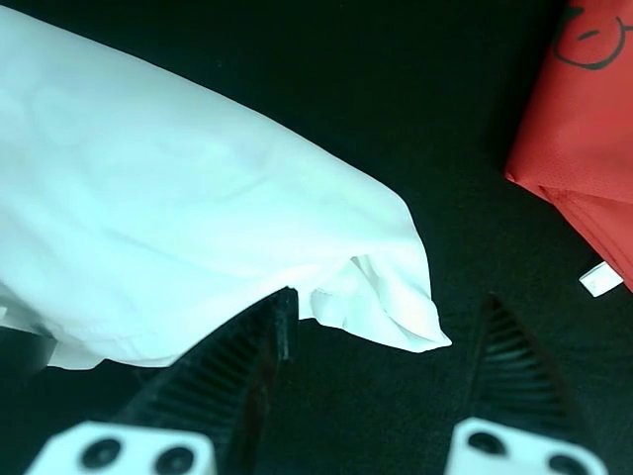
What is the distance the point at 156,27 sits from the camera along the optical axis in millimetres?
209

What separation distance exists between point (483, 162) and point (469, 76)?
4.1 centimetres

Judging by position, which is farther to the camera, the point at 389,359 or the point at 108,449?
the point at 389,359

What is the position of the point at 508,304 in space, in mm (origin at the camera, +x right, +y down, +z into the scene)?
(95, 34, 232)

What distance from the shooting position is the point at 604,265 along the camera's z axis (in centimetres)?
22.7

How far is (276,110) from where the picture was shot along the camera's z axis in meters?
0.216

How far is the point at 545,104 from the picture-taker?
202 mm

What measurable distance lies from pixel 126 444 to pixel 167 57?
18.7cm

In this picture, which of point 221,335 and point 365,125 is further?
point 365,125

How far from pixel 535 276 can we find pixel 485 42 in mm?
118

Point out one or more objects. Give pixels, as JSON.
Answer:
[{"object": "white shirt", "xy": [177, 217]}]

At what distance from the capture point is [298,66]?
8.36 inches

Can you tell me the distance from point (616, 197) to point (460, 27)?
10.6cm

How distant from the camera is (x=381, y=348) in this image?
0.774 feet

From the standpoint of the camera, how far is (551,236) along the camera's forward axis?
0.741 ft

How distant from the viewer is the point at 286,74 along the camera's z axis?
213mm

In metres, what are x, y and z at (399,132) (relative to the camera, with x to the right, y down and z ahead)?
(0.036, -0.052, 0.218)

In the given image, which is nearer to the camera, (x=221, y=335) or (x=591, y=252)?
(x=221, y=335)
